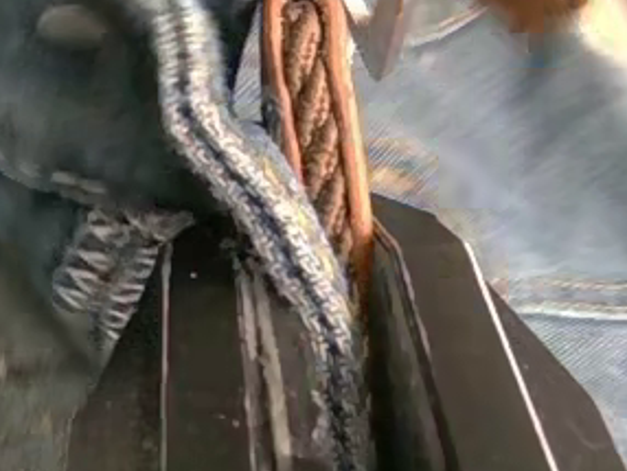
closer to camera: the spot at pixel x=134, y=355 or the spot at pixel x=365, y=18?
spot at pixel x=134, y=355
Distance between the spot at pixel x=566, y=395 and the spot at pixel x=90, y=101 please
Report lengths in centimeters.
5.3
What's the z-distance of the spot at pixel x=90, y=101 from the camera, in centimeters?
8.6
